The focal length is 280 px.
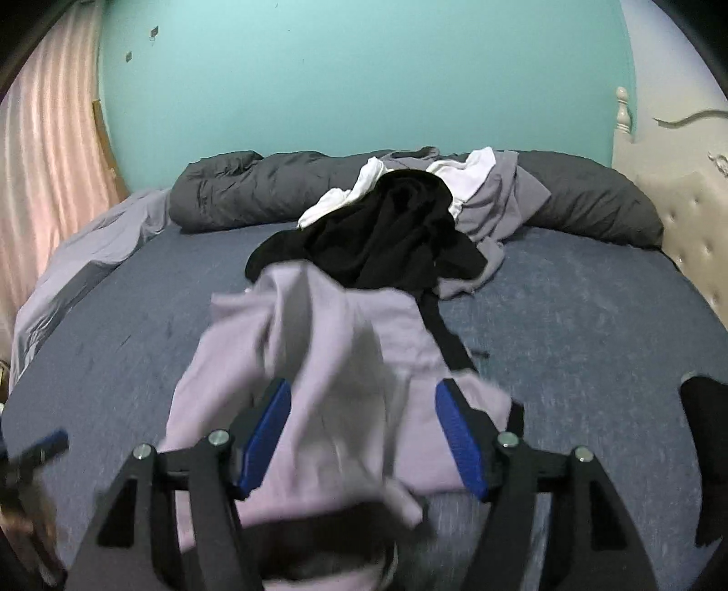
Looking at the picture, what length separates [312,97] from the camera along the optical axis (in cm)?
85.9

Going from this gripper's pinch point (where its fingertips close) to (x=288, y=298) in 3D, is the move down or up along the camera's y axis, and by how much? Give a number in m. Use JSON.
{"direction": "up", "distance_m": 0.046}

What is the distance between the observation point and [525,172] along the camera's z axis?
60.2 cm

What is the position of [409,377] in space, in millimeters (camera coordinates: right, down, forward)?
(49, 72, 297)

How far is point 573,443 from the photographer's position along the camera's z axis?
0.817 feet

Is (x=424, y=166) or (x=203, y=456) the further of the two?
(x=424, y=166)

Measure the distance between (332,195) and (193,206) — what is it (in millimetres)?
580

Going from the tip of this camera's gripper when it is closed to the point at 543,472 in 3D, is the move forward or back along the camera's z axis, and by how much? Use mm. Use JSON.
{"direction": "back", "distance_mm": 69}

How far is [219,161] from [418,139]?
0.783m

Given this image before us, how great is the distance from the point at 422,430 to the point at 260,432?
219 mm

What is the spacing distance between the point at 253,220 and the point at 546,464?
927 mm

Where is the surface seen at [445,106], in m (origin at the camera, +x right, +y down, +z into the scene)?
(0.301, -0.772, 0.803)

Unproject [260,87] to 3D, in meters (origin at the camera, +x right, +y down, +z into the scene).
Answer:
(-0.447, -0.963, 0.837)

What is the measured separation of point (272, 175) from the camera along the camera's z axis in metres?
0.770

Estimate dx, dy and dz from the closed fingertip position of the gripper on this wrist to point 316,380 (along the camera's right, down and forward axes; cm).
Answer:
(-3.2, 0.7, 4.4)

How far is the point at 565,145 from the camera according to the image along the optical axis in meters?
0.747

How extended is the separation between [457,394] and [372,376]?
0.502ft

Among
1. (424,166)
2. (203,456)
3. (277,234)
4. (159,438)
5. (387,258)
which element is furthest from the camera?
(424,166)

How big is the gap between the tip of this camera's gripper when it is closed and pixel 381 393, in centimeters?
13.9

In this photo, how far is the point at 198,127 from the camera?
969 millimetres

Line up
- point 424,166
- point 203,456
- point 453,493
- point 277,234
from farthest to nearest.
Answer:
point 424,166
point 277,234
point 453,493
point 203,456

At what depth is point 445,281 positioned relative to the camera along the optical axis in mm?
493

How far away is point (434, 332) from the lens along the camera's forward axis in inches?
13.84

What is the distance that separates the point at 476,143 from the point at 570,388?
94.9cm

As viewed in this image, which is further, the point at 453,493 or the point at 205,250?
the point at 205,250

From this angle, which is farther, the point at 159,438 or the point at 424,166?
the point at 424,166

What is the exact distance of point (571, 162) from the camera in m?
0.624
